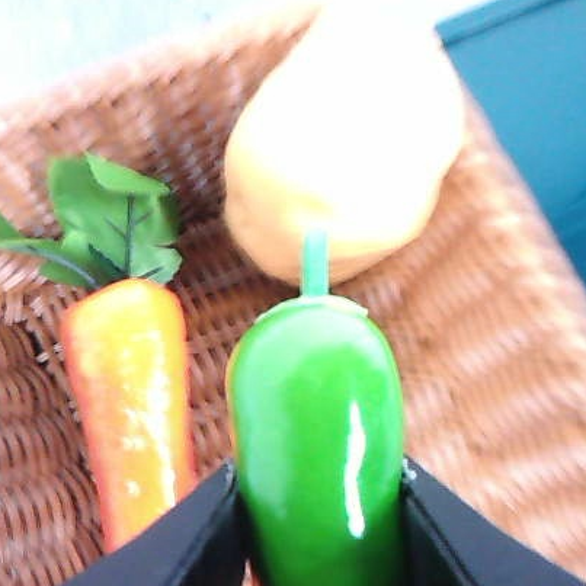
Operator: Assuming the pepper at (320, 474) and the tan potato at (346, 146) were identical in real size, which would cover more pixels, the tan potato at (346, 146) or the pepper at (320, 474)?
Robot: the pepper
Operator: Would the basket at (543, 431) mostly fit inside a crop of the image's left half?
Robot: no
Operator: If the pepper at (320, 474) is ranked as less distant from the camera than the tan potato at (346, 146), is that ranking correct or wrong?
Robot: correct
